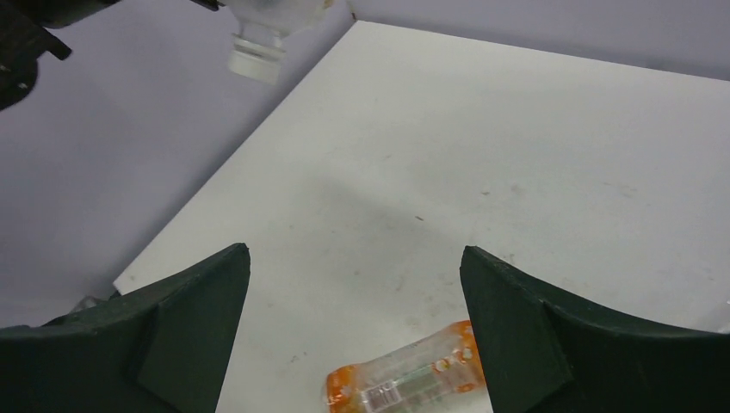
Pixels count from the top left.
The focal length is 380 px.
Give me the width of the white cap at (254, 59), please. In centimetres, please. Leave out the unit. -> 1.9
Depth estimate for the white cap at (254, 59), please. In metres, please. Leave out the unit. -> 0.217
